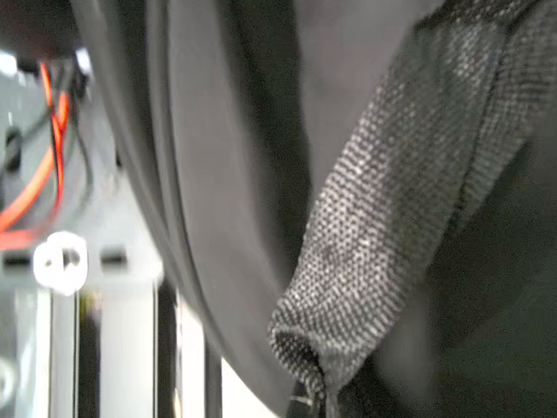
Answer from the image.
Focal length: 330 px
Of the two, the spot at 39,324 and the spot at 521,359, the one nearest the camera is the spot at 521,359.
In this image, the depth of the spot at 201,128 is roughly 10.3 centimeters.
The z-distance from the camera to the spot at 9,178 is 12.8 centimeters.
From where the picture was taken, the spot at 304,91 is about 10.0 centimeters away.
The camera's distance to the spot at 301,369 comes out to 8.8 centimeters.
The spot at 181,286 appears at a camera distance of 11.3 centimeters.
The distance of the spot at 9,178 from the spot at 301,369 is about 11.9 centimeters.
